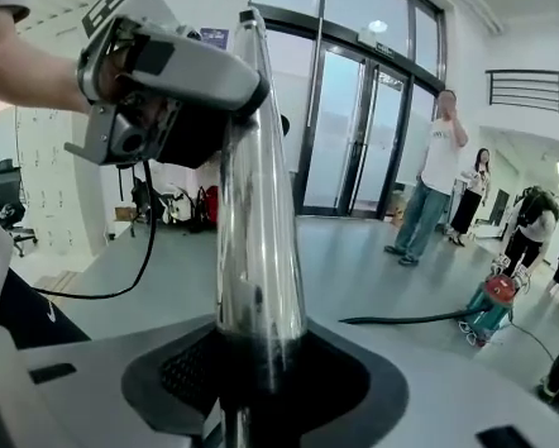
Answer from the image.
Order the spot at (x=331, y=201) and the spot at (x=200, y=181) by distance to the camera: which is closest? It's the spot at (x=200, y=181).
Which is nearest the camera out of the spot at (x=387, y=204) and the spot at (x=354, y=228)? I'd say the spot at (x=354, y=228).
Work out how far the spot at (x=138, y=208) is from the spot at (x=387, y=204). My estimate is 3.78 m.
